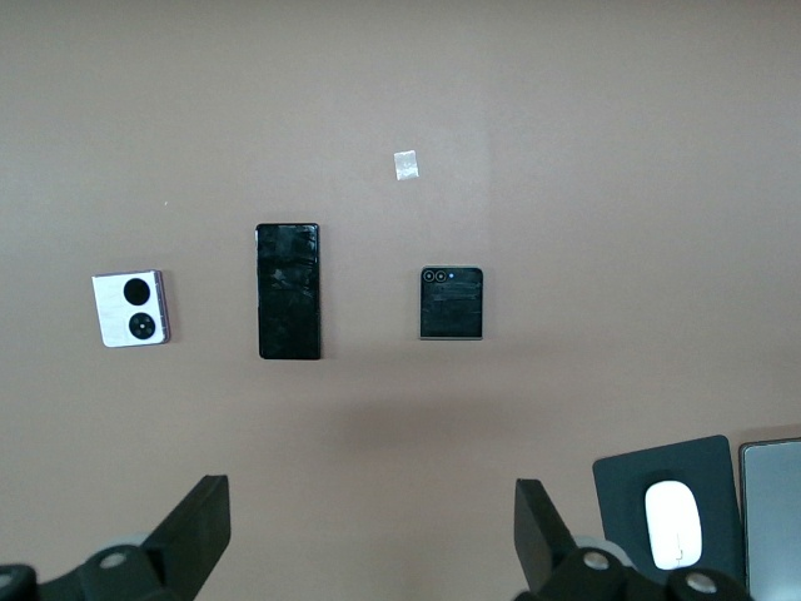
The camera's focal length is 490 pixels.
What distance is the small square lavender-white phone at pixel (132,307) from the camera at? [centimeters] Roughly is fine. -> 56 cm.
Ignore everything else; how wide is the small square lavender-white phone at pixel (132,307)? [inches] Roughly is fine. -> 3 in.
